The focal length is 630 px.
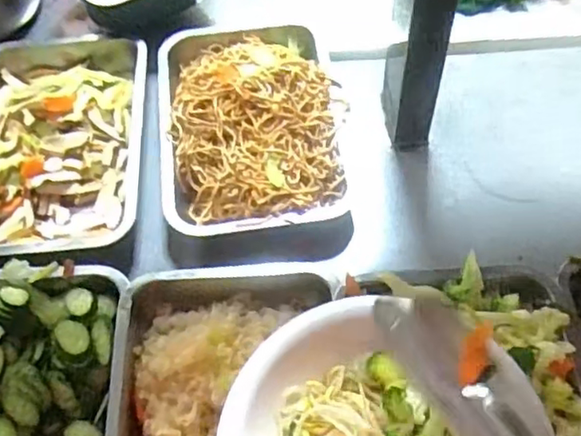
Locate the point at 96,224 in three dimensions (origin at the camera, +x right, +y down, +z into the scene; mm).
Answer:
(-202, 7, 658)

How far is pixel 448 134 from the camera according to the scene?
72.1cm

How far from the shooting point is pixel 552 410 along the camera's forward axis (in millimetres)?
519

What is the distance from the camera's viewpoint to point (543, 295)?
0.57 m

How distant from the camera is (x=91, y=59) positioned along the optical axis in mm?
772

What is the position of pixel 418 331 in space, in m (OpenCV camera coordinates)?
(0.076, 0.068, 0.378)

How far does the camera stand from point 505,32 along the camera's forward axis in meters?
0.85

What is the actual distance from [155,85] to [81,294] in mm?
260

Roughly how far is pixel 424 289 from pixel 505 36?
45.1cm

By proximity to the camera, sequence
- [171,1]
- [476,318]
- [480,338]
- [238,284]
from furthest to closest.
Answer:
1. [171,1]
2. [238,284]
3. [476,318]
4. [480,338]

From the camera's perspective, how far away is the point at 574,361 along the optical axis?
0.53 meters

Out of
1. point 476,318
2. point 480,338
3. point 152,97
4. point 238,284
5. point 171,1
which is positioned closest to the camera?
point 480,338

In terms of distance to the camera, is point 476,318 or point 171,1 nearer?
point 476,318

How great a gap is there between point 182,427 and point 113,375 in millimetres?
75

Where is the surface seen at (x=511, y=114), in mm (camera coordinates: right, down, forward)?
(260, -121, 749)

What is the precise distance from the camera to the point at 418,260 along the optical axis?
643mm

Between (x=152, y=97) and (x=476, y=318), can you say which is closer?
(x=476, y=318)

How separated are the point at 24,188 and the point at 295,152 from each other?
0.965 feet

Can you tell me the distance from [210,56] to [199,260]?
0.26 m

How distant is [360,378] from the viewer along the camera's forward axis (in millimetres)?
447

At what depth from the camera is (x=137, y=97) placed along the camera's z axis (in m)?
0.71

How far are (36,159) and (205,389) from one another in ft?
1.04

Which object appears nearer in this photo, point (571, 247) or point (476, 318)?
point (476, 318)
